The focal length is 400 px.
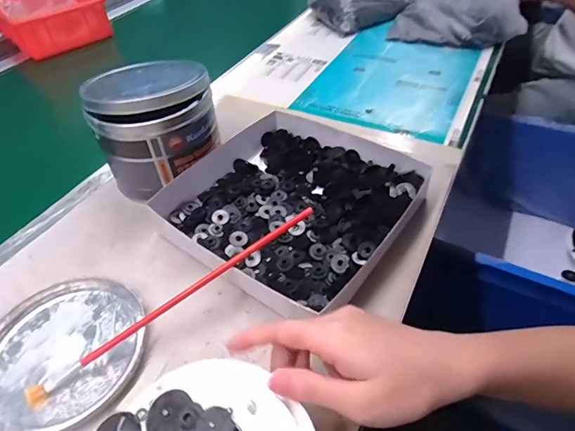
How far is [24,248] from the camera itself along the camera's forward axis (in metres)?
0.398

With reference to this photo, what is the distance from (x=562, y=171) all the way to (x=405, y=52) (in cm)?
45.3

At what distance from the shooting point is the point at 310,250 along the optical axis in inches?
14.48

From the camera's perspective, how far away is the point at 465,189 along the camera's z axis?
3.101ft

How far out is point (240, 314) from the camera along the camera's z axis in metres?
0.335

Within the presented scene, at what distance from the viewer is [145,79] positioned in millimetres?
404

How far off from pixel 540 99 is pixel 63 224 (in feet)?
3.181

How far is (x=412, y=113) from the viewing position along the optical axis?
0.526 m

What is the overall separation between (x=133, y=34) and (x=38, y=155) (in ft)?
3.064

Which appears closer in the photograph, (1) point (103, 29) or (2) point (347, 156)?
(2) point (347, 156)

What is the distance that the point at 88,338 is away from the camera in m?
0.326

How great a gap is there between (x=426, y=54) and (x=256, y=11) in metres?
1.470

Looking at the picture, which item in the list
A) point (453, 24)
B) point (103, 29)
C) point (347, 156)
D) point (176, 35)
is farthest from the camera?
point (176, 35)

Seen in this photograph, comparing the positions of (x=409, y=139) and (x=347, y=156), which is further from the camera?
(x=409, y=139)

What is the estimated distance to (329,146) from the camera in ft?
1.509

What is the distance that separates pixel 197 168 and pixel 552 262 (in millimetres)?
875

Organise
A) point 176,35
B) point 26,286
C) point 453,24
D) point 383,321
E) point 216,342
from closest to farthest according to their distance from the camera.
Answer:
point 383,321 → point 216,342 → point 26,286 → point 453,24 → point 176,35

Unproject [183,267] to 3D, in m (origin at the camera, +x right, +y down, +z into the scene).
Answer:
(-0.097, 0.049, 0.369)

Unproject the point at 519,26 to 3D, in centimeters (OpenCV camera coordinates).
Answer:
(40.9, -33.4, 69.9)

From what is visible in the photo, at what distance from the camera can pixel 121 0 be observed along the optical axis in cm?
171.0

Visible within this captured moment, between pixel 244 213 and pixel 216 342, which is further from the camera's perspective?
pixel 244 213

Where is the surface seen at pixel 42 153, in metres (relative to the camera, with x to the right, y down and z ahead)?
(-0.768, -0.195, 1.242)

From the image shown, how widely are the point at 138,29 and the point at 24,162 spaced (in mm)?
958
